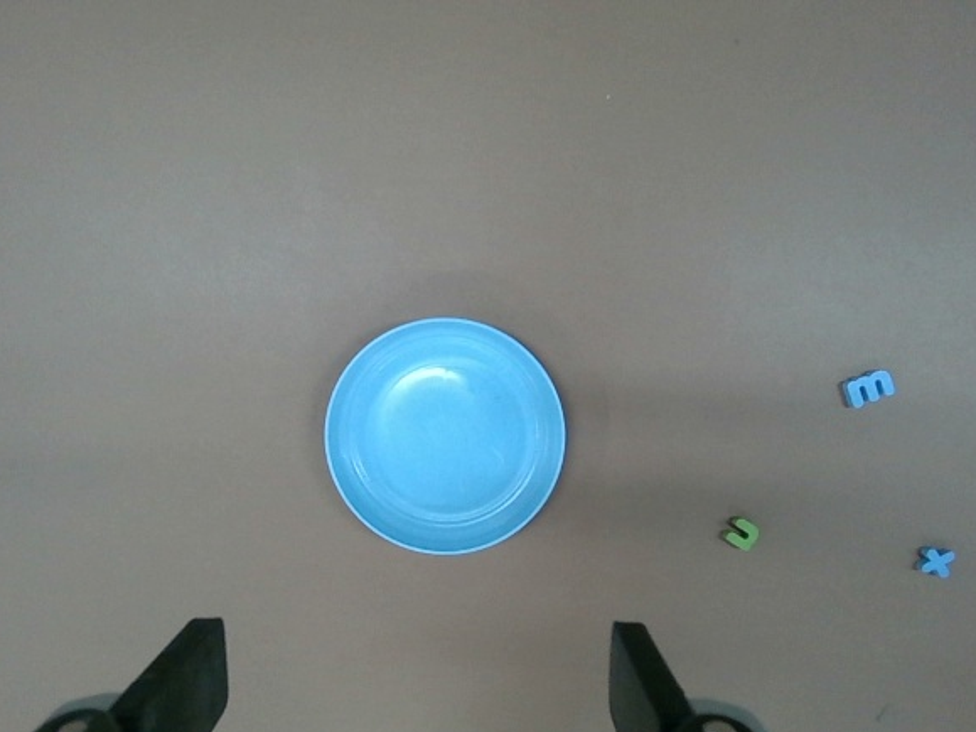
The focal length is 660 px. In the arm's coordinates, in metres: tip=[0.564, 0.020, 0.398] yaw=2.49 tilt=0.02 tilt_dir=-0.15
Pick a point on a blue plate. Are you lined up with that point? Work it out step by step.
Blue plate: pixel (444, 417)
Spot straight below the gripper: (454, 439)
Error right in the image ≈ -0.009 m
Error up in the image ≈ 0.020 m
Image right, in the arm's axes = (cos(yaw), sin(yaw)) = (cos(2.49), sin(2.49)) = (-0.795, 0.606)
Image up, in the arm's axes = (-sin(yaw), cos(yaw)) = (-0.606, -0.795)
Move = error right * image right + error up * image up = -0.009 * (-0.795, 0.606) + 0.020 * (-0.606, -0.795) = (-0.005, -0.021) m
Goal = tip + move = (0.564, 0.020) + (-0.005, -0.021) = (0.559, -0.001) m
Distance to move = sqrt((-0.005)^2 + (-0.021)^2) = 0.022 m
Lined up (within 0.02 m)? 0.022 >= 0.02, so no
